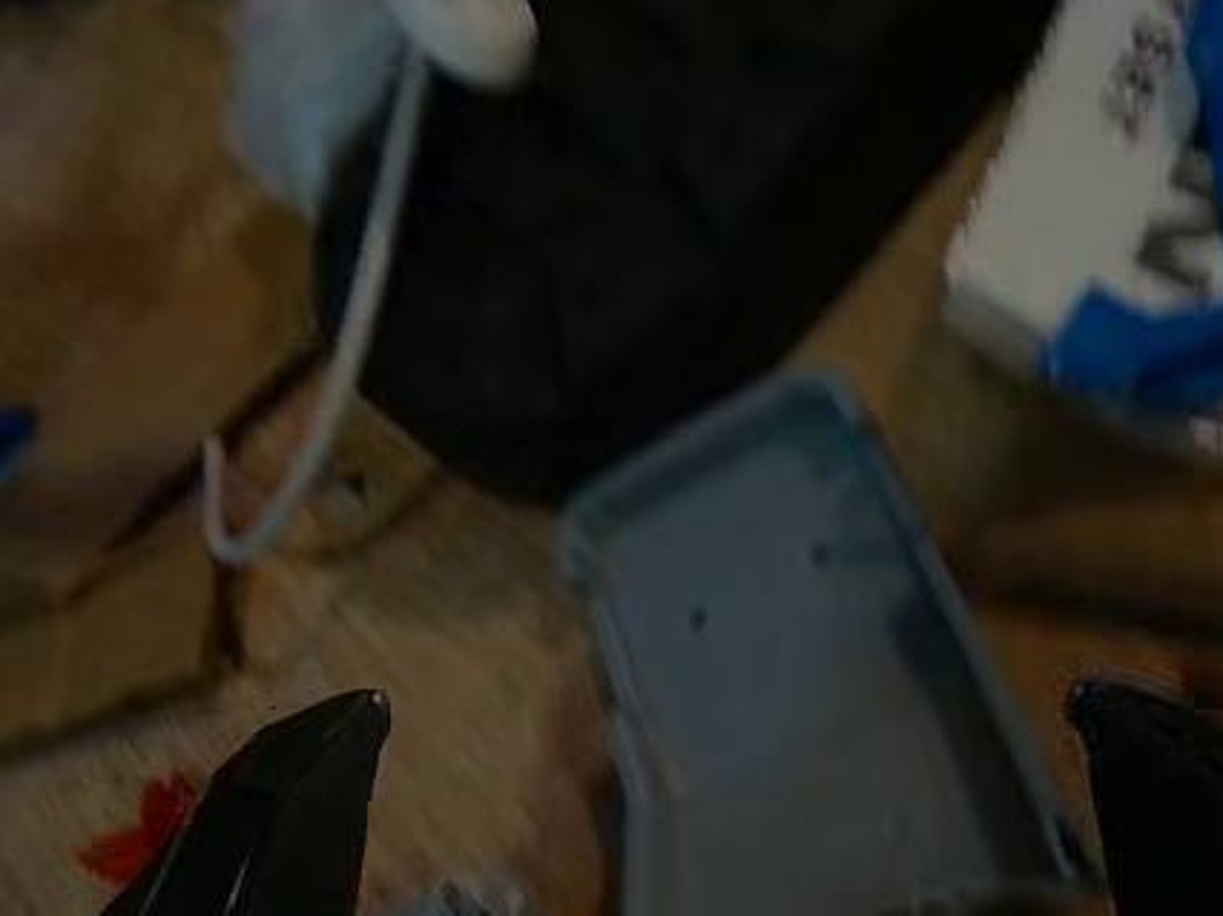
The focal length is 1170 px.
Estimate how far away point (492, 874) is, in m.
0.169
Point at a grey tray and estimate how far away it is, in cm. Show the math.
Pixel: (802, 684)
Edges: (615, 756), (969, 614)
Apparent span = sqrt((969 - 615)^2 + (756 - 614)^2) = 381 px
True span: about 4.8 cm
Depth = focal length * true span / apparent span = 1170 * 4.8 / 381 = 14.7 cm
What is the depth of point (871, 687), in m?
0.140
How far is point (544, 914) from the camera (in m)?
0.161
